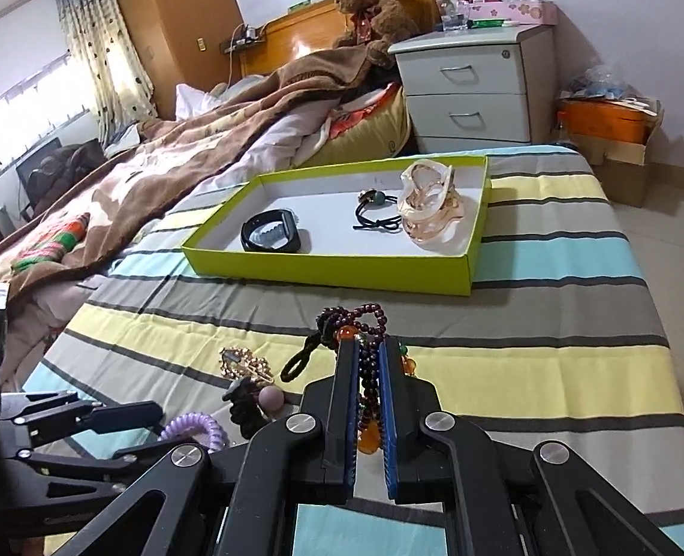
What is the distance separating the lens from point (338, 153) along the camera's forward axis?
3.207ft

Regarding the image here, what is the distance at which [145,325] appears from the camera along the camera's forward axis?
320mm

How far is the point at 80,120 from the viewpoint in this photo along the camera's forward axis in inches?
81.37

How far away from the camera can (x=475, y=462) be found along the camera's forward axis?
0.207 feet

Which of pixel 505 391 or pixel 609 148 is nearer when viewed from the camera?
pixel 505 391

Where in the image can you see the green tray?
(331, 269)

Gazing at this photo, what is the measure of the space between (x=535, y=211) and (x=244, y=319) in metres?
0.257

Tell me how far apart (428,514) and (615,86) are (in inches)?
51.94

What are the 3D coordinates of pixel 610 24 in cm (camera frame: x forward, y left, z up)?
(75.2, -87.8, 83.1)

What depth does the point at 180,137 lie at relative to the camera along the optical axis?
1.468 m

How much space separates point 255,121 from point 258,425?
1.027 m

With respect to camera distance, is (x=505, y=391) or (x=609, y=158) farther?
(x=609, y=158)

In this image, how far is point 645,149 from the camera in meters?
0.769

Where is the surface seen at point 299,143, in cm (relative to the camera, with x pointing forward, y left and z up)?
(92.7, 11.6, 35.4)

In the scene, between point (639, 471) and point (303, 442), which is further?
point (639, 471)

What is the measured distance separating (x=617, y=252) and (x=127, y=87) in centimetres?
306.2

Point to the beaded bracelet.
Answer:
(361, 334)

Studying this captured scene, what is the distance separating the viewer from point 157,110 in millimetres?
2417

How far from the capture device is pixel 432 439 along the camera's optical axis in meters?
0.074
